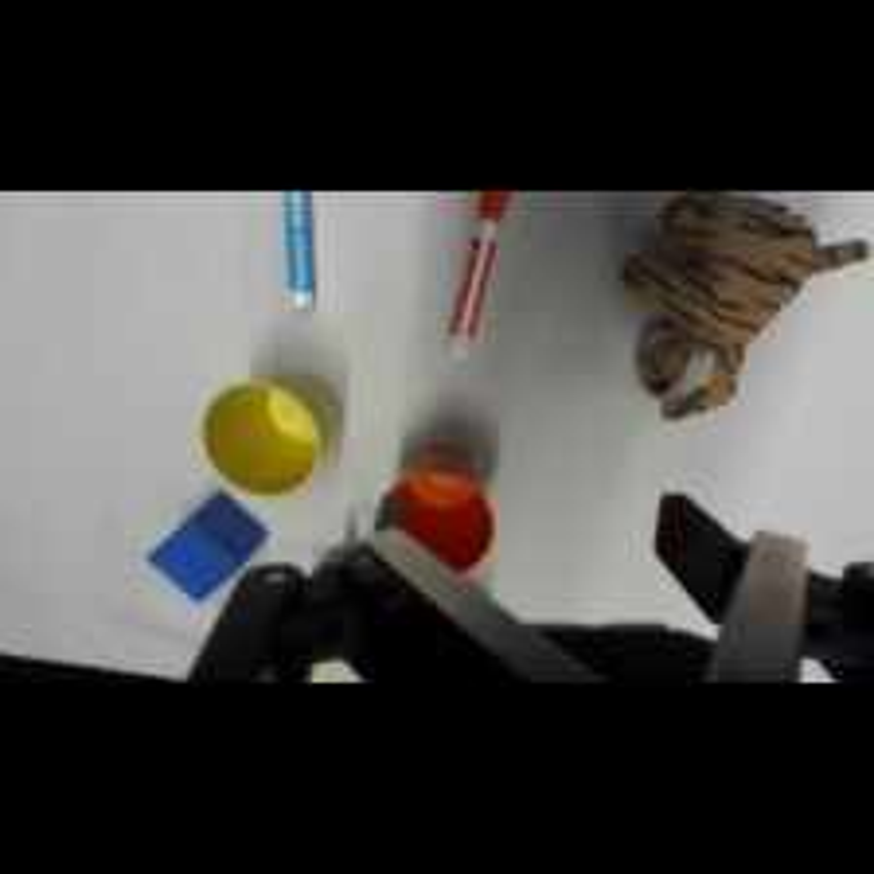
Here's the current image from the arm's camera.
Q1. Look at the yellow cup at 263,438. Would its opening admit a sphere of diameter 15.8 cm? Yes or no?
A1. no

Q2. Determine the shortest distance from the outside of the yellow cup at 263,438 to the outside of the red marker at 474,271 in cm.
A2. ~8.9 cm

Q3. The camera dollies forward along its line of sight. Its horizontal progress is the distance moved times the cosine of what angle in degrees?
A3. ~71 degrees

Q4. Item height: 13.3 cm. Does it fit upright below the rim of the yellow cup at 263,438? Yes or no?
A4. no

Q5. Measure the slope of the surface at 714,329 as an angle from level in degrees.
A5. ~32 degrees

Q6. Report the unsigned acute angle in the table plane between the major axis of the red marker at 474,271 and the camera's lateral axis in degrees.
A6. ~75 degrees

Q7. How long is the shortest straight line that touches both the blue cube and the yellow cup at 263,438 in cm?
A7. ~6.4 cm

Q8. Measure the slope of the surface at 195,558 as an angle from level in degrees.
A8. ~3 degrees

